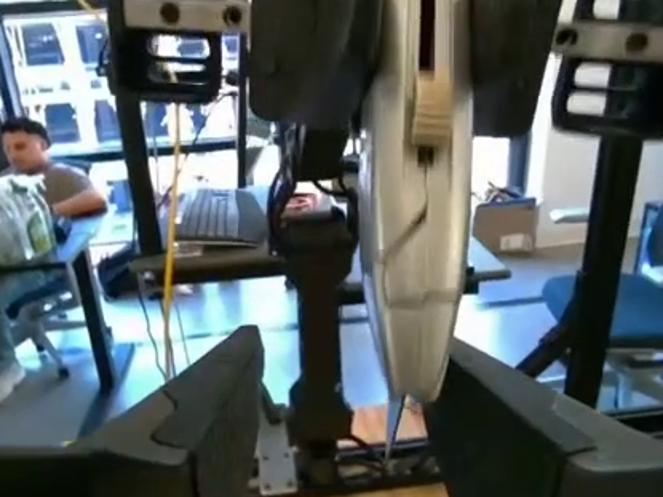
What's the distance from my viewpoint to the surface at [500, 235]? Answer in a sentence.
By my estimate, the surface at [500, 235] is 3268 mm from the camera.
Tell me the distance between the surface at [464, 75] and the surface at [58, 120]. Answer in a sentence.
Measured point to point, the surface at [464, 75] and the surface at [58, 120] are 3385 mm apart.
Estimate, in the real 3D scene, the distance from the surface at [504, 189] to the surface at [500, 235]. Answer in a sentence.
Measured point to point, the surface at [504, 189] and the surface at [500, 235] are 289 mm apart.
